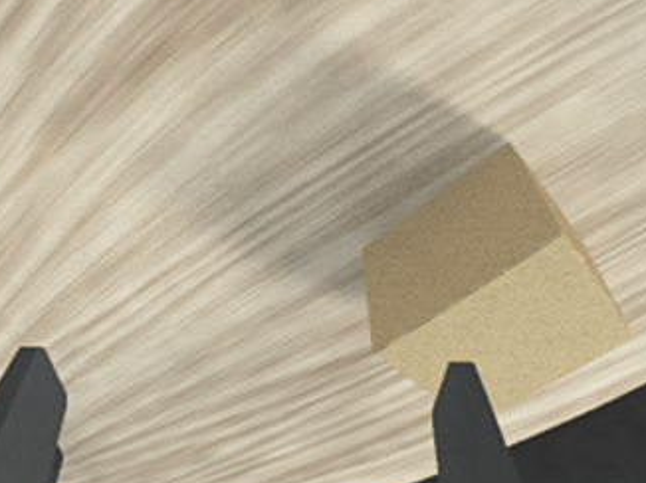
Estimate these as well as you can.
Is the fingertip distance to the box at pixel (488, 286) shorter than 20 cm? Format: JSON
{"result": true}
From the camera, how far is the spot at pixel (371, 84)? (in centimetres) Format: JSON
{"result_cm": 16.9}
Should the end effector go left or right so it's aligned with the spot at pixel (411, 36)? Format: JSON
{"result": "right"}
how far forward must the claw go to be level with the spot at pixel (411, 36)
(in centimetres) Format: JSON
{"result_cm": 11.2}
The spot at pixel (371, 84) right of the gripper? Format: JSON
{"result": true}
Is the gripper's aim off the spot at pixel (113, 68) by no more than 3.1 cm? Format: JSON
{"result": false}
